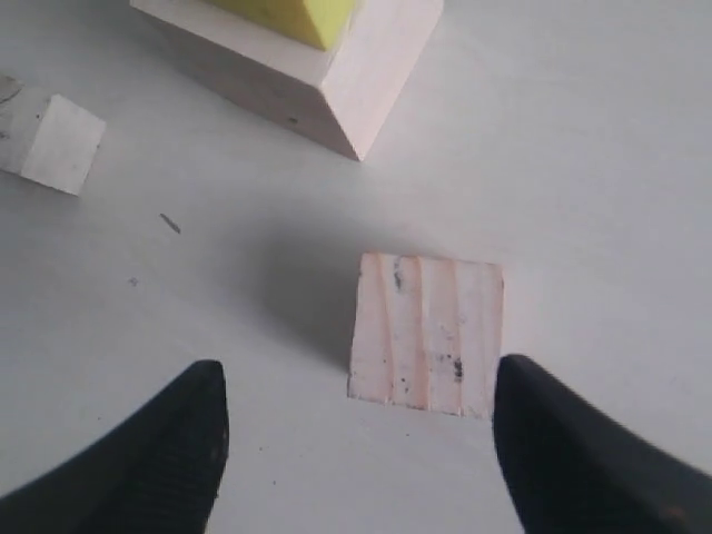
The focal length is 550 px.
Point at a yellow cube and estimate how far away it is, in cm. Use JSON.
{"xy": [315, 22], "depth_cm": 16.1}
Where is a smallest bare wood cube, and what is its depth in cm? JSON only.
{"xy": [428, 314], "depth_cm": 18.6}
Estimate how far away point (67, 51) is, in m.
0.29
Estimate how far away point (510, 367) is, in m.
0.11
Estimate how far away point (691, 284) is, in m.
0.22
